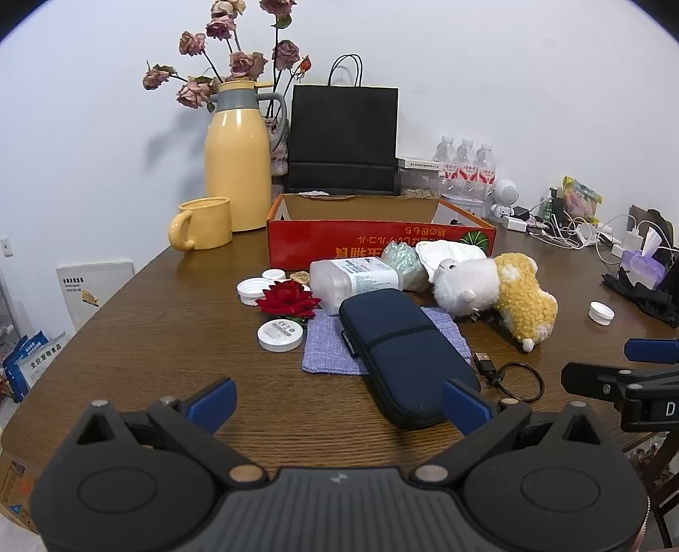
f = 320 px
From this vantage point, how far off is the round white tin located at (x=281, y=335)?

272 mm

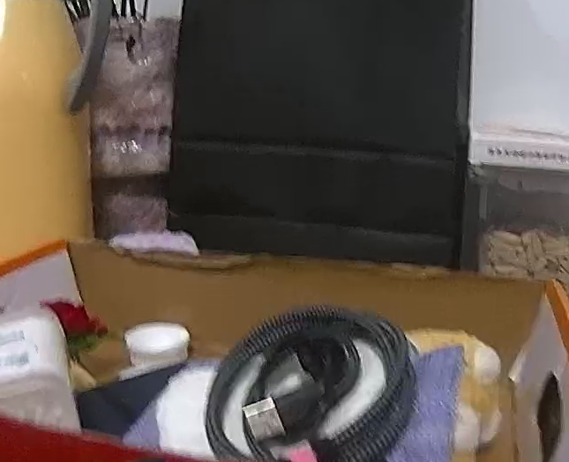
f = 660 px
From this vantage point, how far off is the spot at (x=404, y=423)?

228 mm

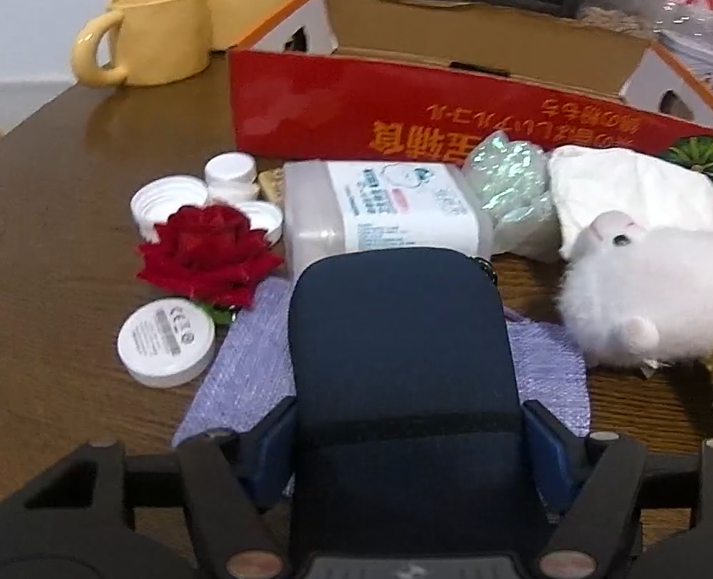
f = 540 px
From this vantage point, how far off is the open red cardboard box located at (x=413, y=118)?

285 mm

